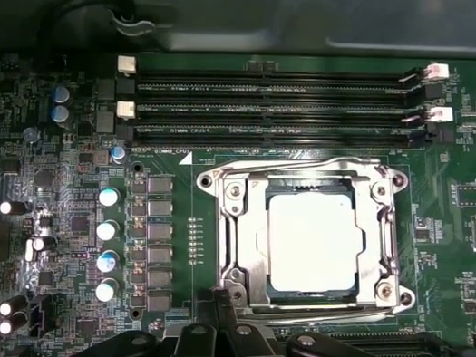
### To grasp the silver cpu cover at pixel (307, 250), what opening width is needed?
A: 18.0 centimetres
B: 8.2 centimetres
B

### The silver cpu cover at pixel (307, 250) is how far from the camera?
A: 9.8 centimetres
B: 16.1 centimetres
B

